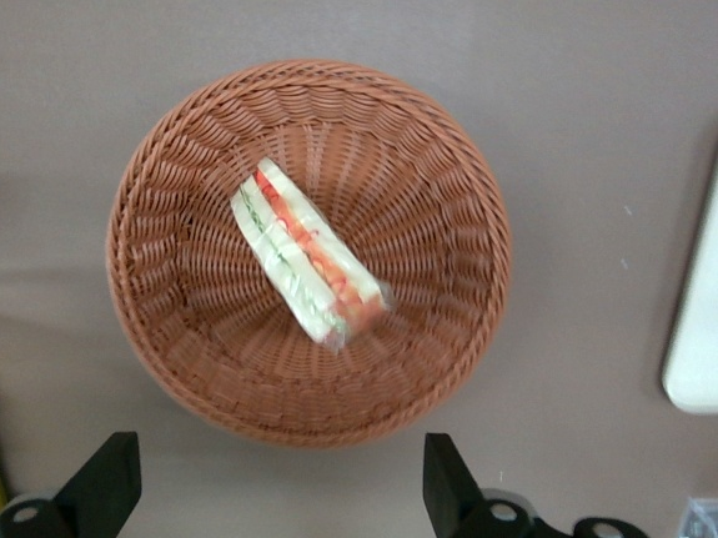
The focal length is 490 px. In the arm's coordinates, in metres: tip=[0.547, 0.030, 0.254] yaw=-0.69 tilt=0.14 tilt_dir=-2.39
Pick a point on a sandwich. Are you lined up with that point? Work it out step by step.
Sandwich: pixel (309, 256)
Going straight down, the gripper lands at: (303, 308)
Error right in the image ≈ 0.003 m
Error up in the image ≈ 0.026 m
Image right, in the arm's axes = (cos(yaw), sin(yaw)) = (cos(-0.69), sin(-0.69)) = (0.771, -0.637)
Image up, in the arm's axes = (-sin(yaw), cos(yaw)) = (0.637, 0.771)
Move = error right × image right + error up × image up = 0.003 × (0.771, -0.637) + 0.026 × (0.637, 0.771) = (0.019, 0.018) m
Goal = tip + move = (0.547, 0.030) + (0.019, 0.018) = (0.566, 0.048) m
Length of the move = √(0.019² + 0.018²) = 0.026 m
Lined up (within 0.02 m)? 0.026 ≥ 0.02, so no
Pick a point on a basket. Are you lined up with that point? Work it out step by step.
Basket: pixel (187, 390)
Going straight down, the gripper lands at: (303, 308)
Error right in the image ≈ -0.098 m
Error up in the image ≈ -0.095 m
Image right, in the arm's axes = (cos(yaw), sin(yaw)) = (cos(-0.69), sin(-0.69)) = (0.771, -0.637)
Image up, in the arm's axes = (-sin(yaw), cos(yaw)) = (0.637, 0.771)
Move = error right × image right + error up × image up = -0.098 × (0.771, -0.637) + (-0.095) × (0.637, 0.771) = (-0.136, -0.011) m
Goal = tip + move = (0.547, 0.030) + (-0.136, -0.011) = (0.411, 0.019) m
Length of the move = √((-0.136)² + (-0.011)²) = 0.136 m
Lined up (within 0.02 m)? 0.136 ≥ 0.02, so no
